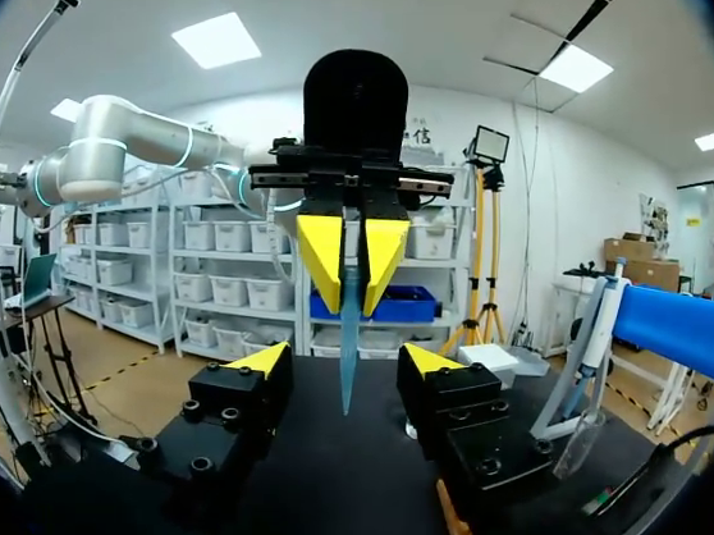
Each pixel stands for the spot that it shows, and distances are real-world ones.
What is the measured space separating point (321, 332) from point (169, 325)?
1.535 metres

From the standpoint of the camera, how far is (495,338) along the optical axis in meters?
2.222

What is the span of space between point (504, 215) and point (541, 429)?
233.5cm

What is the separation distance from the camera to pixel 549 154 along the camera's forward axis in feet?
7.059

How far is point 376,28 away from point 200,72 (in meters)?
1.667

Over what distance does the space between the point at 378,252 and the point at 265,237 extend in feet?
6.176

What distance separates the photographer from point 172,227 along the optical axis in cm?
185.3

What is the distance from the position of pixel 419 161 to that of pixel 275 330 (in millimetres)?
1879

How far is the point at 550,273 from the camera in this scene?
2243 mm

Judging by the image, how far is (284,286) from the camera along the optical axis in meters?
1.925

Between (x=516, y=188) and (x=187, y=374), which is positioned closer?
(x=187, y=374)

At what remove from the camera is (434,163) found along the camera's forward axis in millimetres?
2220

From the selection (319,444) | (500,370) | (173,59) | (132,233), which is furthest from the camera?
(132,233)

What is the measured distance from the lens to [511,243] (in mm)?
2240

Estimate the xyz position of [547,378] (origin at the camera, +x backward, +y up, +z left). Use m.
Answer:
(-0.492, -0.275, -0.458)

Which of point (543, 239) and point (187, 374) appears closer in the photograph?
point (187, 374)

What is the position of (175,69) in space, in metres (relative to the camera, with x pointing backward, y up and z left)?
(-1.565, 1.810, 1.682)

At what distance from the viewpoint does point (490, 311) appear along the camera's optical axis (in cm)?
185.6

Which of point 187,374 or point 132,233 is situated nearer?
point 187,374

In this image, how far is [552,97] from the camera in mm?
1823

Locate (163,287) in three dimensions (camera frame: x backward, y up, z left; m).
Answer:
(-2.240, -0.239, 1.971)

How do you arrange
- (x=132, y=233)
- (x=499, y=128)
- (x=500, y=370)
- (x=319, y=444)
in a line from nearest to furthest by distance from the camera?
(x=319, y=444), (x=500, y=370), (x=132, y=233), (x=499, y=128)

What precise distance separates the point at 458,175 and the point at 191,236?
2.131 meters
